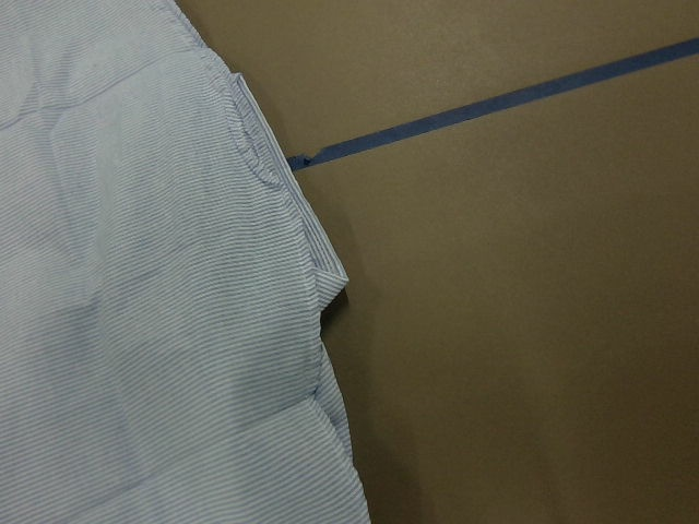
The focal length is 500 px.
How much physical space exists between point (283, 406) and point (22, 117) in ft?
0.927

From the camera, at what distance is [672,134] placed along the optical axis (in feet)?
0.938

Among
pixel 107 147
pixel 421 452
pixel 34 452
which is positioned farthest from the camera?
pixel 107 147

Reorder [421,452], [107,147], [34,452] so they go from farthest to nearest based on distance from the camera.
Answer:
[107,147]
[34,452]
[421,452]

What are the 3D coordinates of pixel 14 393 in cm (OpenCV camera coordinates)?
(-19.7, 7.8, 29.5)

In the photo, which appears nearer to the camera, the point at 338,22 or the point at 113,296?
the point at 113,296

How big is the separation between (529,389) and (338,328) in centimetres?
10.6

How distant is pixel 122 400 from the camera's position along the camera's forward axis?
27.4 centimetres

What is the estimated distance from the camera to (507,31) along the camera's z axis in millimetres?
318

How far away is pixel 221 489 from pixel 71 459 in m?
0.097

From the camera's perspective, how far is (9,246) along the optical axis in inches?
12.84

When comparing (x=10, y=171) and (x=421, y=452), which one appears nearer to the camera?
(x=421, y=452)

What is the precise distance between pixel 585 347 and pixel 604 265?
0.046 meters

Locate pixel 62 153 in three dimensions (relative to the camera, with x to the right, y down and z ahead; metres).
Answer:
(-0.195, -0.072, 0.341)

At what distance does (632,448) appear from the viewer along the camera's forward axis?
0.248 metres

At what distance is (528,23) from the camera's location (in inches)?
12.52

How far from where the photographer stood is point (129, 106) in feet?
1.124

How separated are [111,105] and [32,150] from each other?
6.3 cm

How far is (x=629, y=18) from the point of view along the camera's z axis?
30.9cm

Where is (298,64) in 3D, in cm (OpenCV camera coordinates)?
(-3.5, -13.0, 33.5)

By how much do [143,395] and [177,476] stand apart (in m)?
0.045

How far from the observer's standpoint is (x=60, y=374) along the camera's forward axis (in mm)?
292
